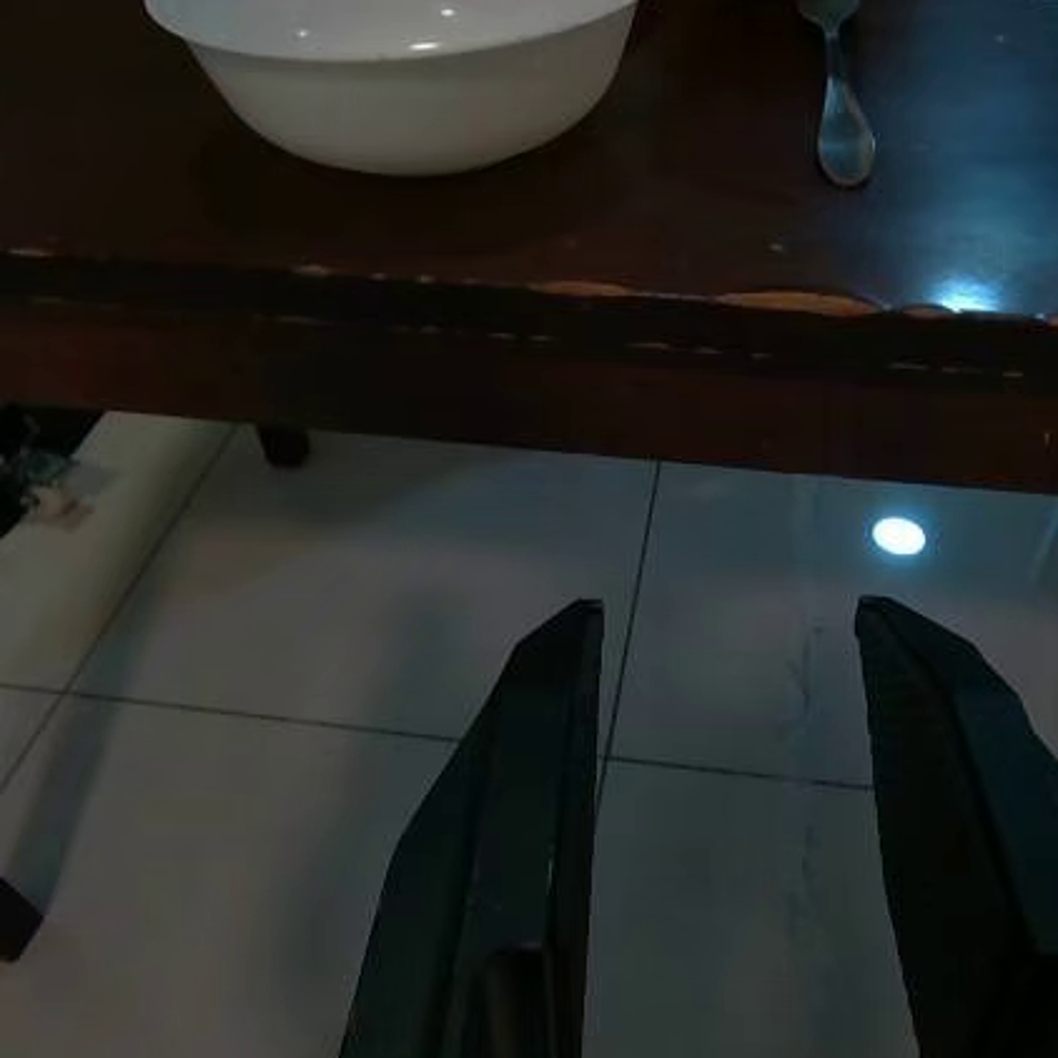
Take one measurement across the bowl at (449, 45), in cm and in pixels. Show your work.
Actual size ~ 11.4 cm
Edges: (186, 45), (625, 45)
Size in pixels = 625 - 186 = 439 px
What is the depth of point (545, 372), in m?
0.258
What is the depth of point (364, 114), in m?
0.261
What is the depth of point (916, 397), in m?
0.248
